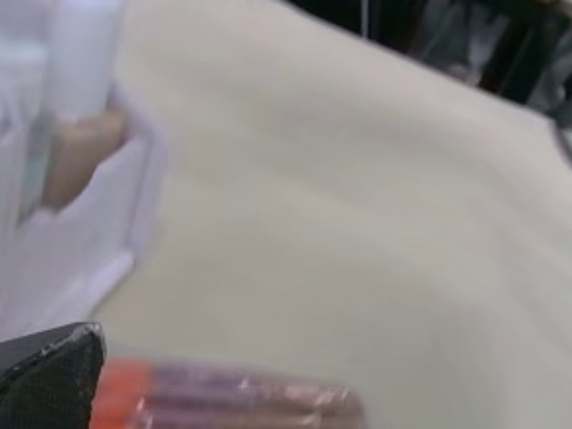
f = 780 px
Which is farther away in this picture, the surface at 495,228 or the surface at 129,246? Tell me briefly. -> I'd go with the surface at 495,228.
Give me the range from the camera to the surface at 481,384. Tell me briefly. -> That's 35.9cm.
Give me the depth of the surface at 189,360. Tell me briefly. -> Roughly 31.6cm from the viewpoint.
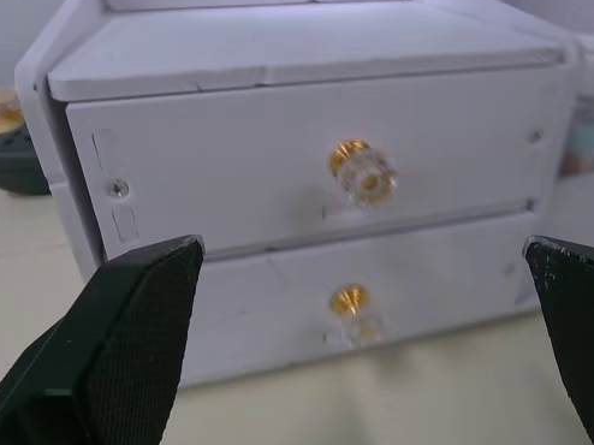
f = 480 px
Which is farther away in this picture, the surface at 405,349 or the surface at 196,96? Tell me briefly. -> I'd go with the surface at 405,349.
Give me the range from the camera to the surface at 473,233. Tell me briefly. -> That's 17.4cm.
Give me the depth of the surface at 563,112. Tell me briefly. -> Roughly 15.7cm from the viewpoint.
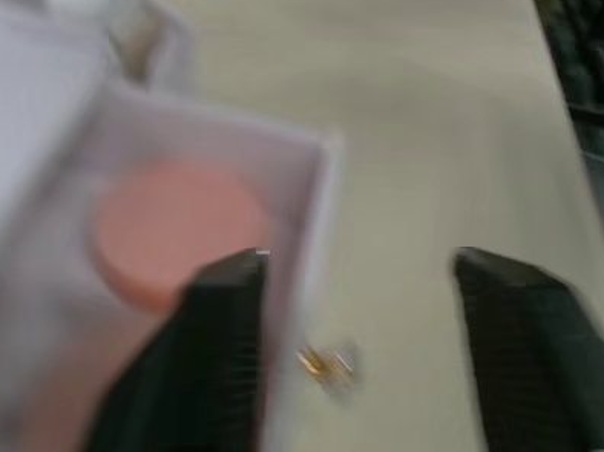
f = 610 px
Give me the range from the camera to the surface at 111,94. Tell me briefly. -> That's 20.0cm.
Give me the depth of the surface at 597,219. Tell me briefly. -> Roughly 36.7cm from the viewpoint.
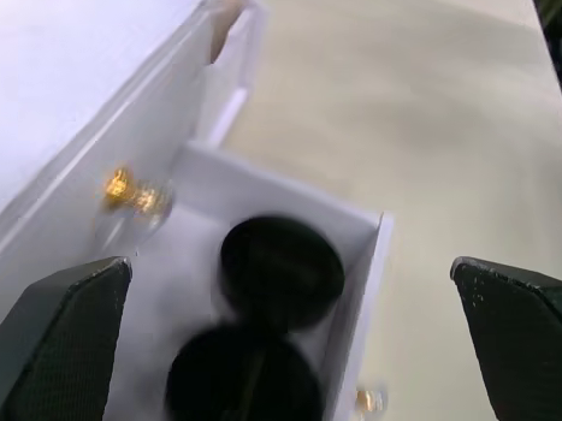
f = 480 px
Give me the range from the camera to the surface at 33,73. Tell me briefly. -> That's 12.9cm.
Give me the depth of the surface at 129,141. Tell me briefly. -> Roughly 14.0cm from the viewpoint.
